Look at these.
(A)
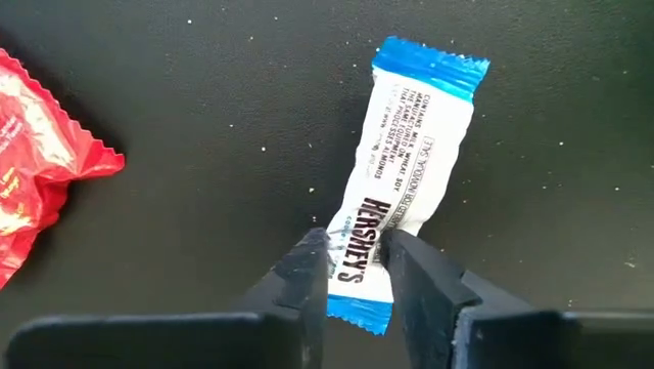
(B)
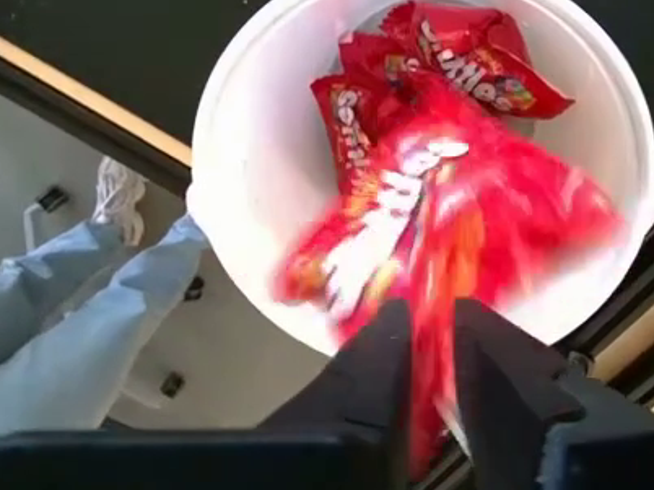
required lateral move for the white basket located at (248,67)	Left.
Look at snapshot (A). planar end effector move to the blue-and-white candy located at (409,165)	10 mm right, then 29 mm up.
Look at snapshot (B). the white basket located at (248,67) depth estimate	165 mm.
